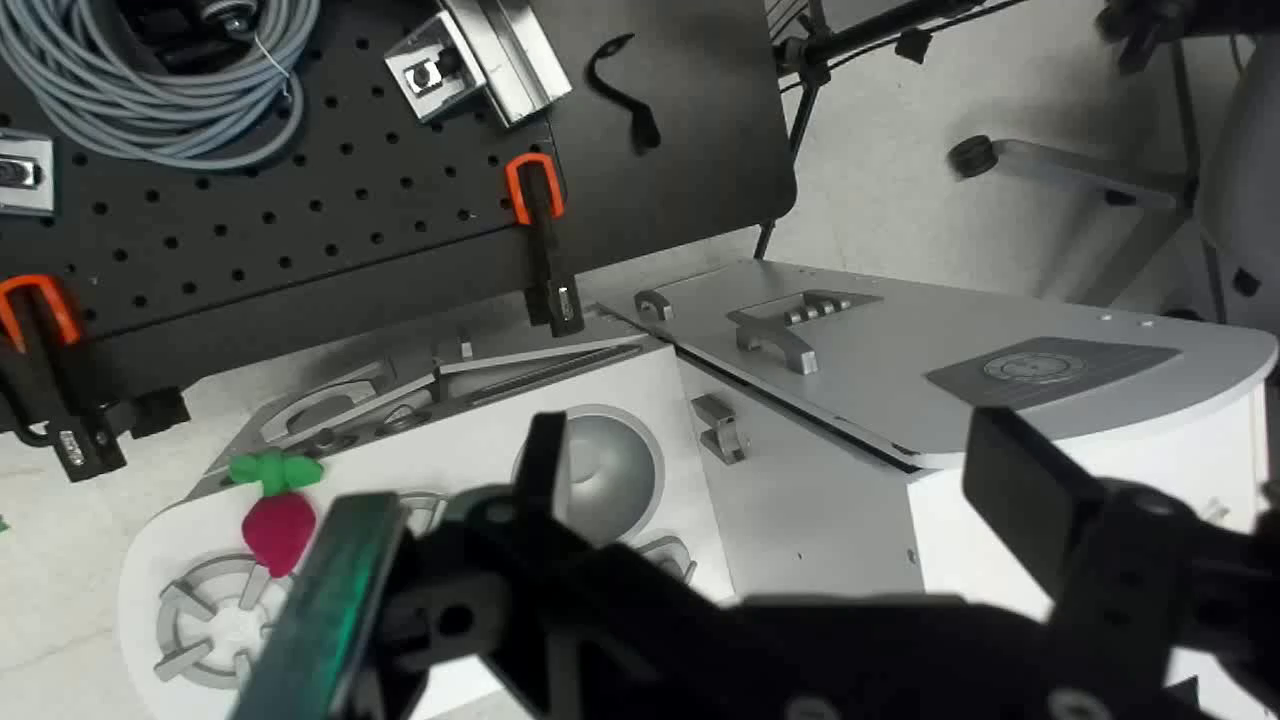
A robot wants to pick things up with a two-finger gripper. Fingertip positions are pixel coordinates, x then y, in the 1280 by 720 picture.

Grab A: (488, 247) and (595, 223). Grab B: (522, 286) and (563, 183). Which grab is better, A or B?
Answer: A

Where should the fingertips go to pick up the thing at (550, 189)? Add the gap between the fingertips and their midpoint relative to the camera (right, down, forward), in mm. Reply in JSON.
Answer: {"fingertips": [[513, 250], [573, 235]], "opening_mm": 37, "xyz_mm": [-57, -71, 434]}

